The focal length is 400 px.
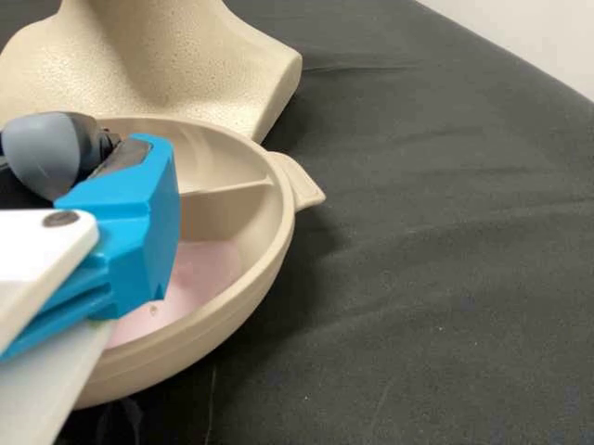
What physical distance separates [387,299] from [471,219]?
8.8 cm

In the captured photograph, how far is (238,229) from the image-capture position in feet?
0.565

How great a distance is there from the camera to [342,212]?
0.812 feet

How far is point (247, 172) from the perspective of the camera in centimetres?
17.5

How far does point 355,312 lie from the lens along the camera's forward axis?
0.199m

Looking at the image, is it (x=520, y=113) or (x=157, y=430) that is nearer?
(x=157, y=430)

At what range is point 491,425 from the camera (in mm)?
166

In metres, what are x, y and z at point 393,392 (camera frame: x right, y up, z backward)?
(0.039, -0.076, -0.173)

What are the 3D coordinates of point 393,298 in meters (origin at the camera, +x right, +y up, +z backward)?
(0.047, -0.042, -0.207)

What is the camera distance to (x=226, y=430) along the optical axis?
158 millimetres

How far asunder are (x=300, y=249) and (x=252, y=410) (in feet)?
0.287

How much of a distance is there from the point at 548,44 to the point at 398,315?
42.2 cm

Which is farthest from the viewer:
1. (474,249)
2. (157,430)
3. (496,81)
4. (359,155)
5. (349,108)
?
(496,81)

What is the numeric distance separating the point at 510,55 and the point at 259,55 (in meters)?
0.312

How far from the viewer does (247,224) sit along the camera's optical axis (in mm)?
170

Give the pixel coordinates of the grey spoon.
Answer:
(49, 153)

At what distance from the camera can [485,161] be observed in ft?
0.967

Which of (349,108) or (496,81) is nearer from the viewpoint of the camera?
(349,108)
